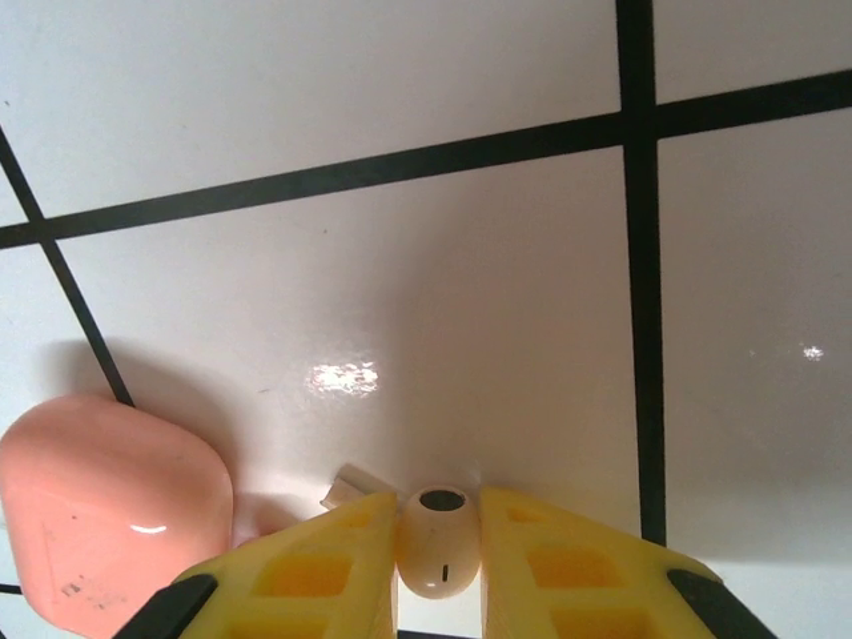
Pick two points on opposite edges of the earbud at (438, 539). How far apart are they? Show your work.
Physical span ≈ 1.8 cm
Opposite edges: (438, 486), (438, 598)
Apparent span = 598 - 486 = 112 px
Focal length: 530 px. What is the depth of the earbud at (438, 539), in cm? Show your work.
Depth = focal length × physical span / apparent span = 530 × 1.8 / 112 = 8.5 cm
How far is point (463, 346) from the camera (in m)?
0.082
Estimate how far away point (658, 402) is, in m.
0.078
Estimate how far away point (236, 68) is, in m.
0.072
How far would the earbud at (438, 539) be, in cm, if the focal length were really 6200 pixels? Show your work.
Depth = focal length × physical span / apparent span = 6200 × 1.8 / 112 = 99.6 cm
